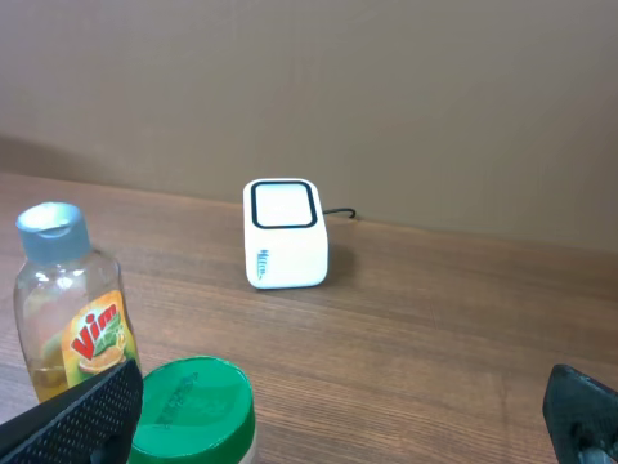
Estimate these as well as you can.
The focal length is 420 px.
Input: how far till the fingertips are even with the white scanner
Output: I'd say 0.333 meters.
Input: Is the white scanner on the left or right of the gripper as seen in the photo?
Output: From what I can see, left.
